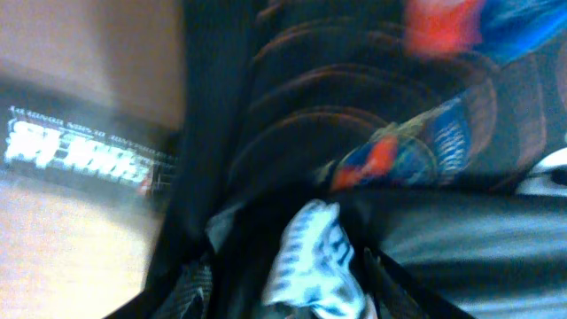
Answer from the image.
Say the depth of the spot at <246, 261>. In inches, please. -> 3.7 inches
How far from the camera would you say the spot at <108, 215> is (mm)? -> 85 millimetres
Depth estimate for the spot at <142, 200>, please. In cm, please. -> 8.3 centimetres
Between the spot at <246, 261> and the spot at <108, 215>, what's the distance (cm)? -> 4.4 centimetres
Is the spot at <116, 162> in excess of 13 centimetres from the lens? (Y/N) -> N
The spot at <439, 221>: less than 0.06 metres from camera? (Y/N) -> N
